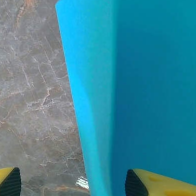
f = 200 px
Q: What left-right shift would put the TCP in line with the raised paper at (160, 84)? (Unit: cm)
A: 4.9 right
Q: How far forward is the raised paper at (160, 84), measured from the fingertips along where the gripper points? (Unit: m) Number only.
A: 0.033
